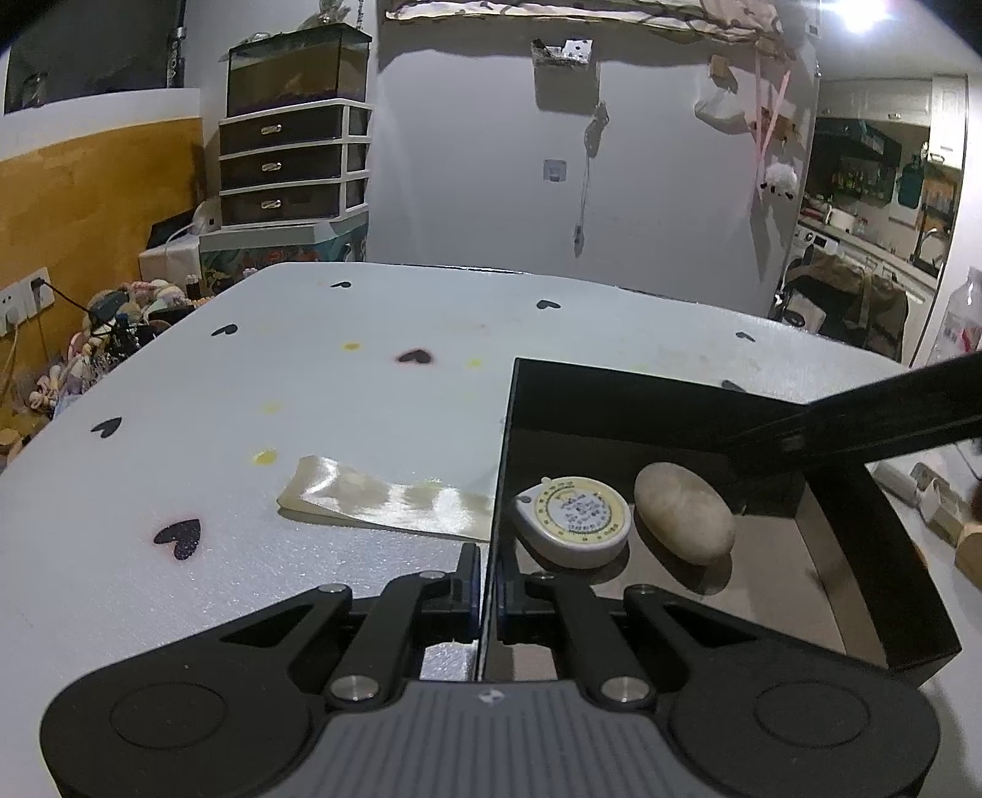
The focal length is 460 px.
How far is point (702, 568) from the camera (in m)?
0.21
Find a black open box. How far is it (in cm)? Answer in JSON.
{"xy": [860, 522], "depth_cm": 18.1}
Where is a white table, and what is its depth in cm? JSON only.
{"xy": [307, 369], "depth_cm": 34.8}
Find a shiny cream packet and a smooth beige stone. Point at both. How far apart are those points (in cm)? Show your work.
Shiny cream packet: at (393, 501), depth ≈ 23.8 cm
Smooth beige stone: at (685, 513), depth ≈ 20.6 cm
Difference in the image plane ≈ 14.5 cm
Depth difference = 23.8 - 20.6 = 3.2 cm
Straight-line distance = √(difference in the image plane² + depth difference²) = √(14.5² + 3.2²) = 14.8 cm
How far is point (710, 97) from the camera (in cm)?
76.1
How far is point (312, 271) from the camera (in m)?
0.56
